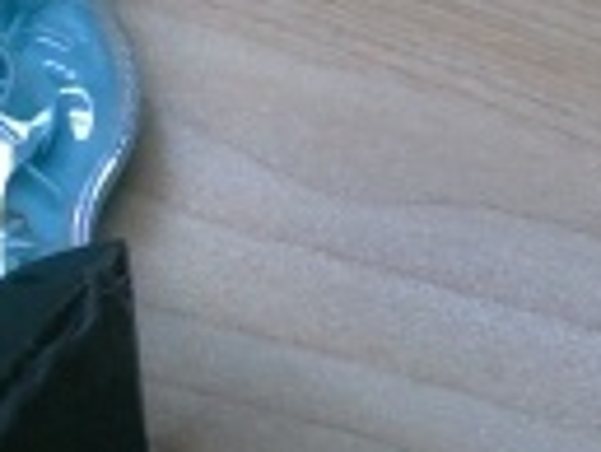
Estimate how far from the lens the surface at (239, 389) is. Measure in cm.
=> ~10.8 centimeters
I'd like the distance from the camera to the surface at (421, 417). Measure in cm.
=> ~10.5 centimeters
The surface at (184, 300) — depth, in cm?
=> ~11.4 centimeters
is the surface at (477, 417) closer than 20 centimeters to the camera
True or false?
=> true
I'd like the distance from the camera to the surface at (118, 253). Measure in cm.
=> ~8.8 centimeters
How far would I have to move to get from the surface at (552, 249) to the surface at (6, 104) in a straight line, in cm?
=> ~6.2 centimeters
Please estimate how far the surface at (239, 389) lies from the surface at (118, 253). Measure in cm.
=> ~2.7 centimeters
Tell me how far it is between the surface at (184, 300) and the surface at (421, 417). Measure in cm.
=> ~2.9 centimeters
